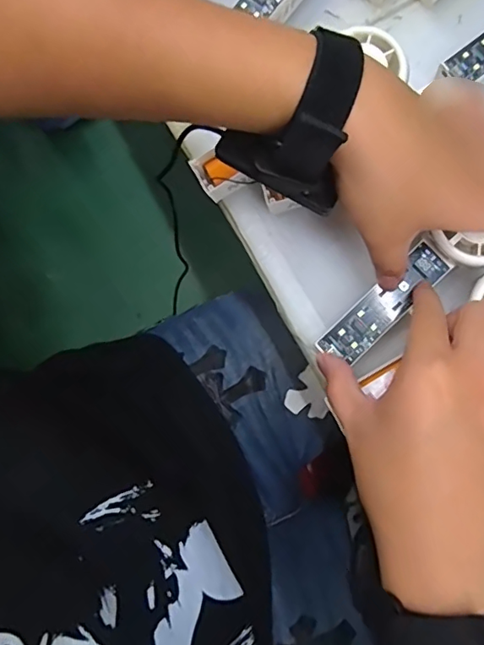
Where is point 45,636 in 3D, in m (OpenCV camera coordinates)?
(-0.083, 0.134, 0.253)

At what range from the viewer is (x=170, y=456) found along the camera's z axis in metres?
0.459

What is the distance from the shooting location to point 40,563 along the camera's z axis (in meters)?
0.282

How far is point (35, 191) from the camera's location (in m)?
1.075

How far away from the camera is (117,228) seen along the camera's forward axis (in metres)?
1.119

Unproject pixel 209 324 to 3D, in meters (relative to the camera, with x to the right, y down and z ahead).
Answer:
(-0.030, 0.001, 0.518)

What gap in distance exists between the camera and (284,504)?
498mm

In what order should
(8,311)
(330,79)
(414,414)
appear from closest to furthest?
(330,79) → (414,414) → (8,311)

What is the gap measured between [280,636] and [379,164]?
1.425 feet

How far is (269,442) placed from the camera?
0.498m

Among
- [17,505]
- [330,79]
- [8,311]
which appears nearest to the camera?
[330,79]

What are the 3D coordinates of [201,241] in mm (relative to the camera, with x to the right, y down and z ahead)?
(-74, -154, 986)

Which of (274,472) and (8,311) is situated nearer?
(274,472)

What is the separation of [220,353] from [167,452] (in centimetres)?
9.9

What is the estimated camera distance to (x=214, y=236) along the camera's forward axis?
3.230ft

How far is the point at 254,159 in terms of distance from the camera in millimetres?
256

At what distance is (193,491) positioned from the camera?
18.12 inches

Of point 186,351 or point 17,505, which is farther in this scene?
point 186,351

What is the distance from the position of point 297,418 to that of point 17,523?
27.0 centimetres

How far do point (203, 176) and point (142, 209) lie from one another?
791 millimetres

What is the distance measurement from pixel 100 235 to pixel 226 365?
720 mm

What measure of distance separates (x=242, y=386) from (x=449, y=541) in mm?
291

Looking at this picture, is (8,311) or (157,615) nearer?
(157,615)
